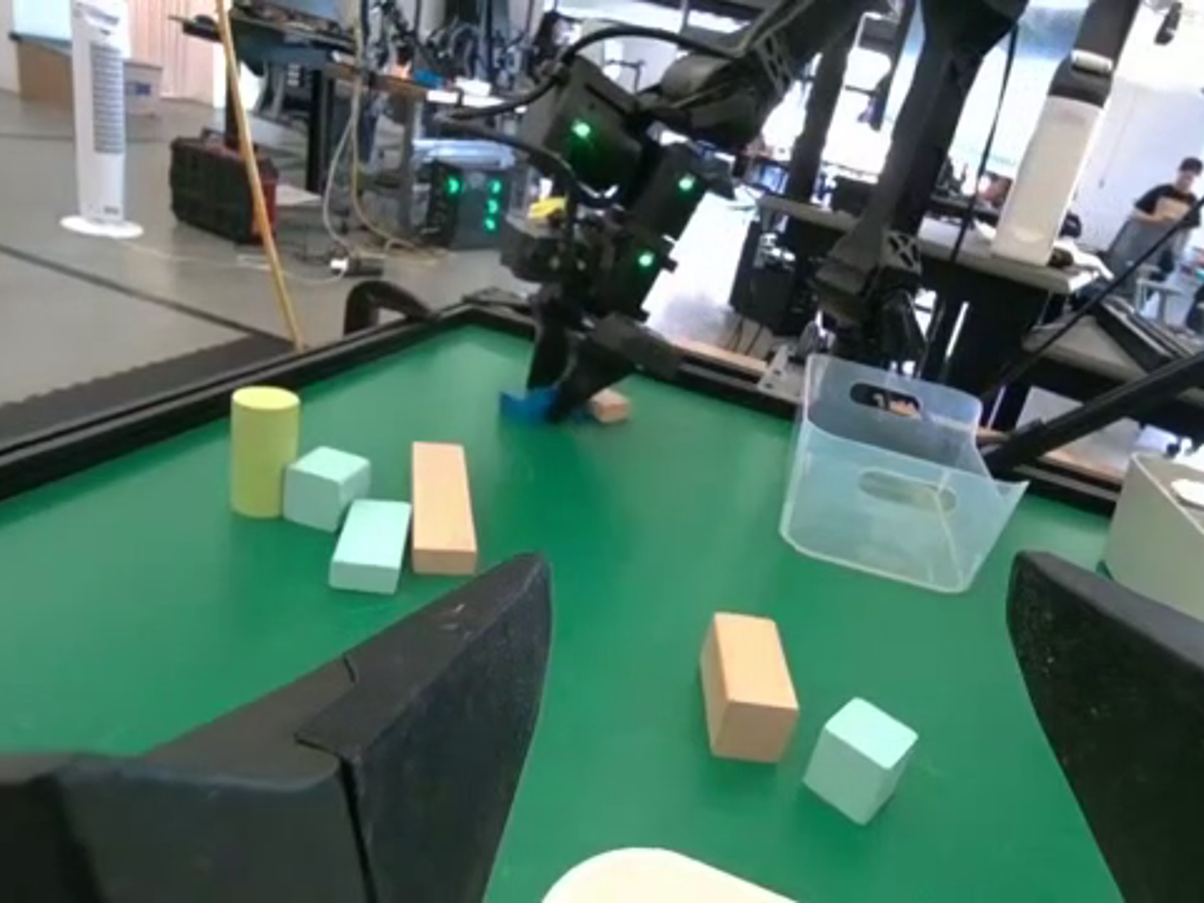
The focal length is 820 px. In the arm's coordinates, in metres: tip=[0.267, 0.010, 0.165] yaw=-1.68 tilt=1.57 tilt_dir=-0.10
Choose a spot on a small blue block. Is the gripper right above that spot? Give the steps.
Small blue block: pixel (369, 555)
Where the gripper would land: below the picture
Error right in the picture ≈ -0.132 m
Error up in the picture ≈ 0.234 m
Picture right, in the arm's axes = (cos(yaw), sin(yaw)) = (cos(-1.68), sin(-1.68)) = (-0.109, -0.994)
Picture up, in the arm's axes = (-sin(yaw), cos(yaw)) = (0.994, -0.109)
Move = error right * picture right + error up * picture up = -0.132 * (-0.109, -0.994) + 0.234 * (0.994, -0.109) = (0.247, 0.106) m
Target = tip + move = (0.267, 0.010) + (0.247, 0.106) = (0.514, 0.116) m
Length of the move = sqrt(0.247^2 + 0.106^2) = 0.269 m
Lined up (within 0.02 m)? 0.269 >= 0.02, so no
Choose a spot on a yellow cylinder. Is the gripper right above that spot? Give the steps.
Yellow cylinder: pixel (262, 402)
Where the gripper would land: below the picture
Error right in the picture ≈ -0.204 m
Error up in the picture ≈ 0.271 m
Picture right, in the arm's axes = (cos(yaw), sin(yaw)) = (cos(-1.68), sin(-1.68)) = (-0.109, -0.994)
Picture up, in the arm's axes = (-sin(yaw), cos(yaw)) = (0.994, -0.109)
Move = error right * picture right + error up * picture up = -0.204 * (-0.109, -0.994) + 0.271 * (0.994, -0.109) = (0.292, 0.173) m
Target = tip + move = (0.267, 0.010) + (0.292, 0.173) = (0.559, 0.183) m
Length of the move = sqrt(0.292^2 + 0.173^2) = 0.339 m
Lined up (within 0.02 m)? 0.339 >= 0.02, so no
